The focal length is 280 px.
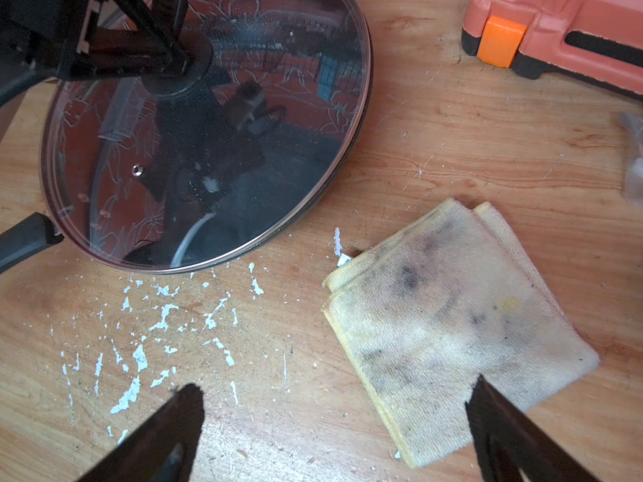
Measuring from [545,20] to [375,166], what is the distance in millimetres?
178

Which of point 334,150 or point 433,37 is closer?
point 334,150

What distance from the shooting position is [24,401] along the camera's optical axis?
0.320 metres

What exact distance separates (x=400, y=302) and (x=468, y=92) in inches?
8.49

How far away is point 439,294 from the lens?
0.234 m

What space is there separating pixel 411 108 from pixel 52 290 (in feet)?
1.484

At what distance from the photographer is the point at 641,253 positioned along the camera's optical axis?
0.213 meters

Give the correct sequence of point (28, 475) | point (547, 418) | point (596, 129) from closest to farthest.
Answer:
point (547, 418) < point (596, 129) < point (28, 475)

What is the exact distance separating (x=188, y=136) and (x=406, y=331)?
24.4cm

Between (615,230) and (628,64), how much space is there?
0.410ft

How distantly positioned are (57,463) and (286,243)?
294 millimetres

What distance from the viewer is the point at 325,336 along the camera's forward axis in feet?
0.849

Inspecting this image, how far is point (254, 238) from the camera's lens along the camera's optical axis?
0.219 meters

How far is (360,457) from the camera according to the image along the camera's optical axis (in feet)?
0.747

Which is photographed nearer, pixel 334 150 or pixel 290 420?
pixel 334 150

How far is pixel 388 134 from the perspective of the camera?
295 mm

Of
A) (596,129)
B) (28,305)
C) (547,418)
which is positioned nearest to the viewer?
(547,418)

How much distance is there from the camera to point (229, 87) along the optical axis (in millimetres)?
257

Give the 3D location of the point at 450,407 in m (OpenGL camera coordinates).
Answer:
(0.099, -0.118, -0.213)

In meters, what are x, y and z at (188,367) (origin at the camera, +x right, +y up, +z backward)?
(-0.127, -0.113, -0.283)

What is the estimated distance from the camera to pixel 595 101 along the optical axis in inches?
9.86

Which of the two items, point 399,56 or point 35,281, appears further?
point 35,281

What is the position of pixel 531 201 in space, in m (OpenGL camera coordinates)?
(0.189, 0.033, -0.244)
